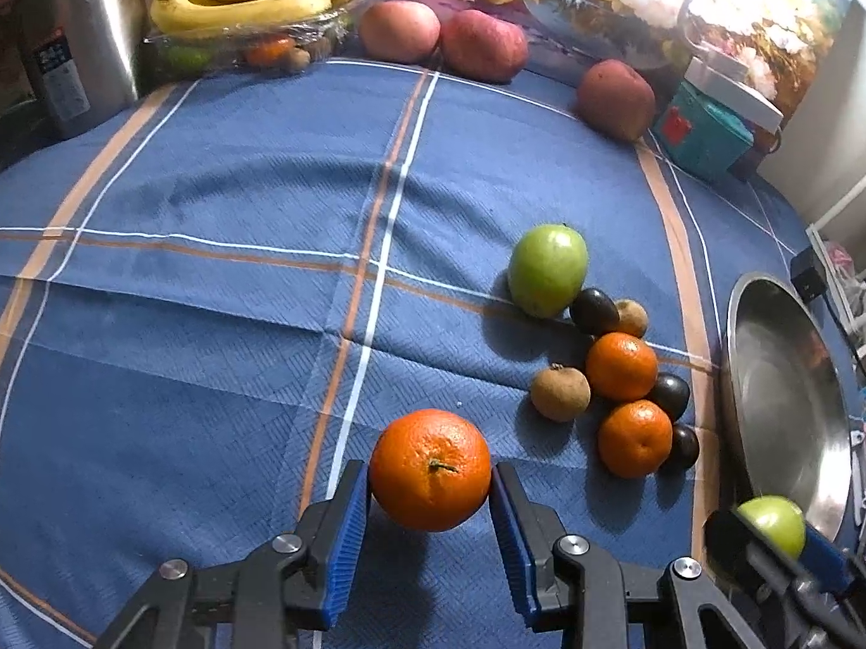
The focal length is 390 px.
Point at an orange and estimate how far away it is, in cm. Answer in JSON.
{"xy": [430, 466], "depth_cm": 11.2}
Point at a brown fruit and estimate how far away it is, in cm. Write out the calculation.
Pixel: (561, 392)
Opposite edges: (536, 409), (584, 375)
Size in pixels = √((584 − 536)² + (409 − 375)²) = 59 px
True size ≈ 2.6 cm
Distance = focal length × true size / size in pixels = 390 × 2.6 / 59 = 17.2 cm
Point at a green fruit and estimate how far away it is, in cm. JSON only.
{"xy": [546, 272], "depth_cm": 16.9}
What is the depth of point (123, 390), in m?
0.142
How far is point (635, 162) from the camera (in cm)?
27.2
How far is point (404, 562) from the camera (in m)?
0.142
